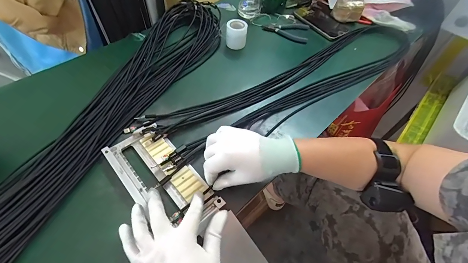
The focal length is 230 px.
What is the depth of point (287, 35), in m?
0.645
